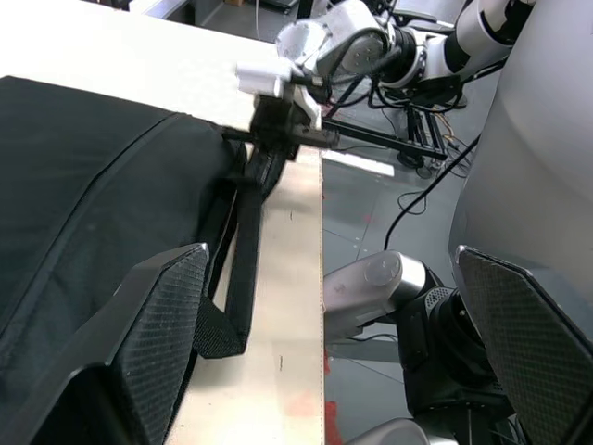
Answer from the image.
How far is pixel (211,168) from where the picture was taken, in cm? Approximately 34 cm
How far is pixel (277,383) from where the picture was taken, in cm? Approximately 25 cm
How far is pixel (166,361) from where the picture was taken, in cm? Approximately 7 cm
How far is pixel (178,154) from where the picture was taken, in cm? Approximately 33 cm
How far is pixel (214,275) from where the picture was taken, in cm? Approximately 30 cm
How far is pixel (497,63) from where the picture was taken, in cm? Approximately 39 cm
